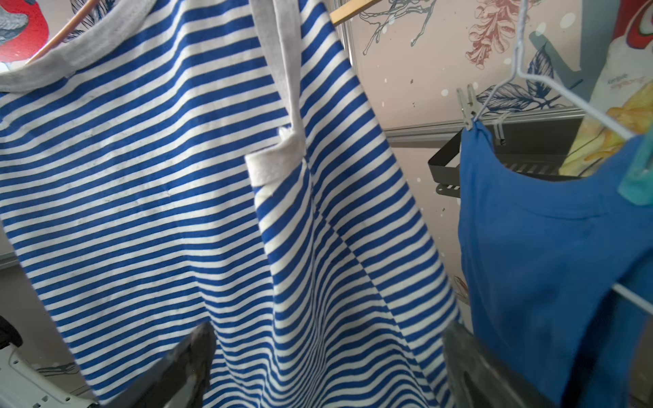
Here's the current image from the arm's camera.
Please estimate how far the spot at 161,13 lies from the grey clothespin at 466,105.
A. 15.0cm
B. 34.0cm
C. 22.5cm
B

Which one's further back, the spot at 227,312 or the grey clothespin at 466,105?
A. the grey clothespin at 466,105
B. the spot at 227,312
A

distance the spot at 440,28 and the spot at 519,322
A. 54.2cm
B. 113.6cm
A

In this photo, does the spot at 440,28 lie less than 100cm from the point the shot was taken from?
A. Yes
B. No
A

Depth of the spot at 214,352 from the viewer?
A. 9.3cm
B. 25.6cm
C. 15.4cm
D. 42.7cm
A

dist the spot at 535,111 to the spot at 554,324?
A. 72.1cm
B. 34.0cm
B

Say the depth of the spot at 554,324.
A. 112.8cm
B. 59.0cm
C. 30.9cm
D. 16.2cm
D

